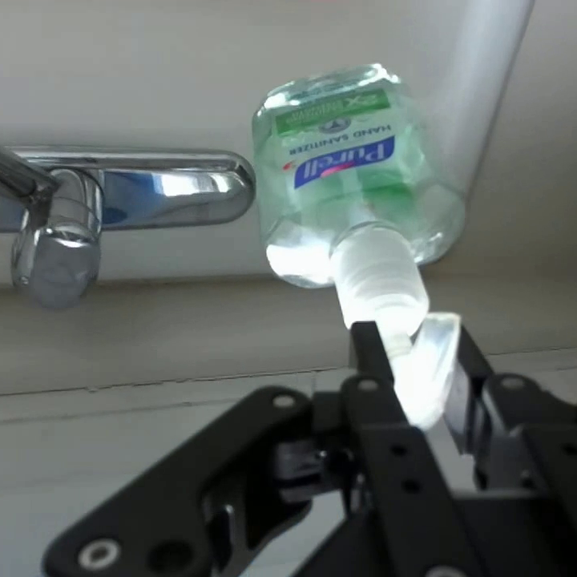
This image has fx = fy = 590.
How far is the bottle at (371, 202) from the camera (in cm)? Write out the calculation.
Actual span ≈ 6.8 cm
Opposite edges: (267, 257), (440, 167)
Apparent span = sqrt((440 - 267)^2 + (257 - 167)^2) = 195 px
Distance = focal length * actual span / apparent span = 590 * 6.8 / 195 = 20.6 cm
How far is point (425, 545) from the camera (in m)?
0.07
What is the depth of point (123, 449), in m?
0.38
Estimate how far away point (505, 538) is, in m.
0.09
